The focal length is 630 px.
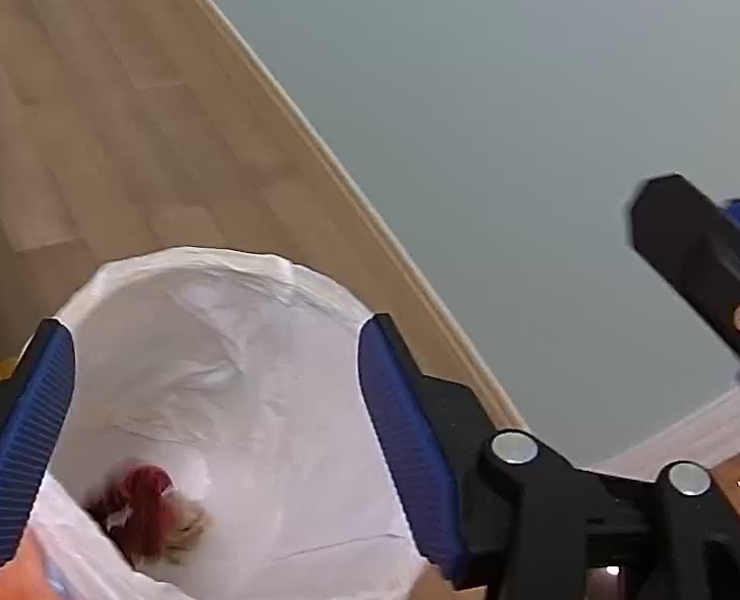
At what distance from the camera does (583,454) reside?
3.362 ft

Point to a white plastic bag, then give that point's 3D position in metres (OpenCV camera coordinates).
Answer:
(273, 307), at (-0.064, 0.005, 0.416)

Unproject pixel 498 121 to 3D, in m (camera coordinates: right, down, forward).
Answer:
(0.203, -0.261, 0.922)

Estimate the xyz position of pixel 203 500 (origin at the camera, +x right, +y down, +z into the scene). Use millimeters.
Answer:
(-132, 176, 507)

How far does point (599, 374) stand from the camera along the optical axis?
959 mm

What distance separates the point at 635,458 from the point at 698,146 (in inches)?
19.55

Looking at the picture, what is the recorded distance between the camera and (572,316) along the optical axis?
37.75 inches

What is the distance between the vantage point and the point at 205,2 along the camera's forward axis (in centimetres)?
125.3

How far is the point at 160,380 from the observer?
46.8 cm

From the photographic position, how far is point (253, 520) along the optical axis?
0.497m

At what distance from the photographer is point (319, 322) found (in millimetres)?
422

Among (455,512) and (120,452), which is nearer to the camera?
(455,512)

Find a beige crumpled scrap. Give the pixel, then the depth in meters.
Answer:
(186,531), 0.463 meters

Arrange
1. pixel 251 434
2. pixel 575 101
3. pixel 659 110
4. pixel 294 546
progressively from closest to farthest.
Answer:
pixel 294 546 < pixel 251 434 < pixel 659 110 < pixel 575 101

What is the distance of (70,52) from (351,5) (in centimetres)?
56.5

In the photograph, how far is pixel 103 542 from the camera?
251 millimetres

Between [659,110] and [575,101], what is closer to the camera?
[659,110]

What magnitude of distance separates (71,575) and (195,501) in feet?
0.864
